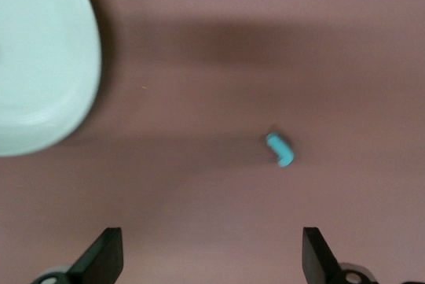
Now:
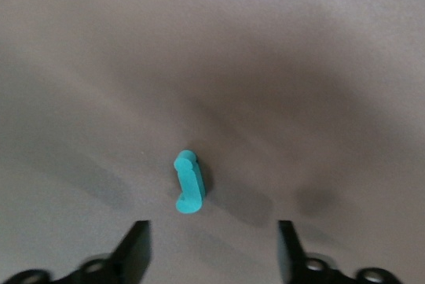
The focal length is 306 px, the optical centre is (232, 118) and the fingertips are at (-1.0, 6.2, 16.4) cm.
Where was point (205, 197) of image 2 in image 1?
[292, 151]
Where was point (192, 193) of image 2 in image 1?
[284, 153]
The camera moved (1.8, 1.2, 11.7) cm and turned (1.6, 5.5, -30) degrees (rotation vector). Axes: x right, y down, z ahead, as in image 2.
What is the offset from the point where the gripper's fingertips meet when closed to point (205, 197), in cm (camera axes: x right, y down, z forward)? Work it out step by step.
In image 1: (292, 151)
Lens distortion: small
With the camera's turn undone = (292, 151) rotated by (-1.6, -5.5, 30) degrees = (237, 177)
Shift in x = 237 − 205 = 32 px
Pixels from centre = 237 − 232 = 5 px
Depth = (focal length × move right − pixels from centre × move ahead) / shift = (306 × 1.8 − 5 × 11.7) / 32 = (550.8 − 58.5) / 32 = 492.3 / 32 = 15.4 cm
Right of the camera = (x − centre x) × depth / focal length = (205 − 232) × 15.4 / 306 = -1.4 cm
Down from the camera = (y − centre y) × depth / focal length = (197 − 118) × 15.4 / 306 = 4.0 cm
From the fingertips = (right, down, depth) − fingertips = (-1.4, 4.0, 15.4) − (-1.0, 6.2, 16.4) = (-0.4, -2.2, -1.0) cm
Is that point where the fingertips would close? no
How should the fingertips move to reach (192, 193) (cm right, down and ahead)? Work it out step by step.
In image 1: (284, 153)
Lens distortion: small
With the camera's turn undone = (284, 153) rotated by (-1.6, -5.5, 30) degrees = (229, 175)
Shift in x = 229 − 192 = 37 px
Pixels from centre = 229 − 232 = -3 px
Depth = (focal length × move right − pixels from centre × move ahead) / shift = (306 × 1.8 − (-3) × 11.7) / 37 = (550.8 − (-35.1)) / 37 = 585.9 / 37 = 15.8 cm
Right of the camera = (x − centre x) × depth / focal length = (192 − 232) × 15.8 / 306 = -2.1 cm
Down from the camera = (y − centre y) × depth / focal length = (193 − 118) × 15.8 / 306 = 3.9 cm
From the fingertips = (right, down, depth) − fingertips = (-2.1, 3.9, 15.8) − (-1.0, 6.2, 16.4) = (-1.1, -2.3, -0.6) cm
Is that point where the fingertips would close? no
